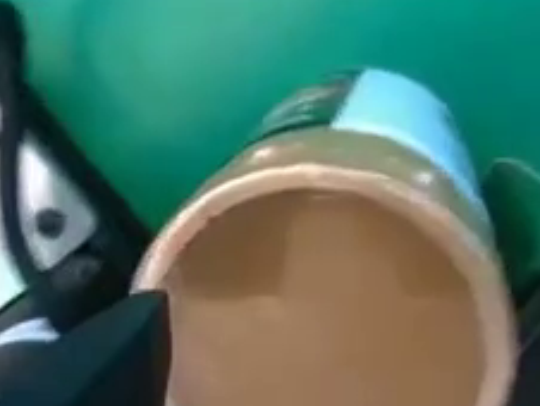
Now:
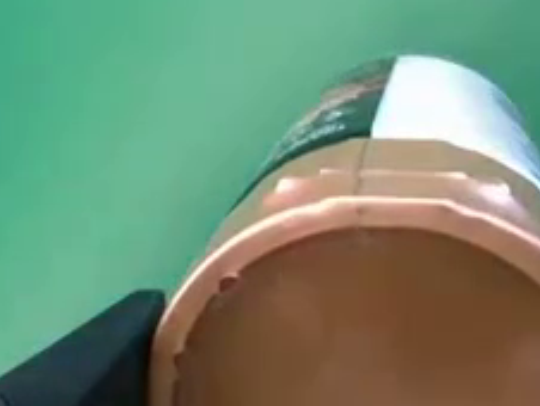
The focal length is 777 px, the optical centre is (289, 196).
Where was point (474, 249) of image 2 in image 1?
moved
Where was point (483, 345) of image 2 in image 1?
moved
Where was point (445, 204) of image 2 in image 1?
moved
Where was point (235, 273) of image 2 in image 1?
moved
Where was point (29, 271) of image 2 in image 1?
out of view
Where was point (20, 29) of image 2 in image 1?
out of view
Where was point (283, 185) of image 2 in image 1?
moved
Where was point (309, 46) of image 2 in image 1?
out of view
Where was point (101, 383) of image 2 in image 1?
on the gripper
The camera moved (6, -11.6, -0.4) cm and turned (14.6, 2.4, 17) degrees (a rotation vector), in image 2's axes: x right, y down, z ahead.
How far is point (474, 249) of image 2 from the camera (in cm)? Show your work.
Same point in image 1: it moved, so can't triangulate
Depth ≈ 8.1 cm
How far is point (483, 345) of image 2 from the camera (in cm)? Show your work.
Same point in image 1: it moved, so can't triangulate
Depth ≈ 8.3 cm
